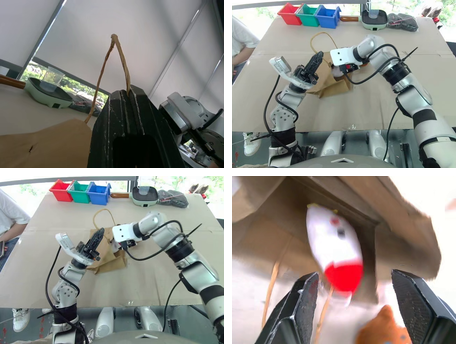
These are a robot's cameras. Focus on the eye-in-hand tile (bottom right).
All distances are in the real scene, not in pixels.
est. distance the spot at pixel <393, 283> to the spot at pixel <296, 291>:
7.1 centimetres.
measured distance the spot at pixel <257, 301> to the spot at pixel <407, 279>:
15.7 centimetres.
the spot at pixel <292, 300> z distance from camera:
6.7 centimetres.
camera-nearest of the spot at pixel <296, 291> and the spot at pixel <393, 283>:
The spot at pixel <296, 291>.
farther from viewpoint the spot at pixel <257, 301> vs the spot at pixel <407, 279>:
The spot at pixel <257, 301>.
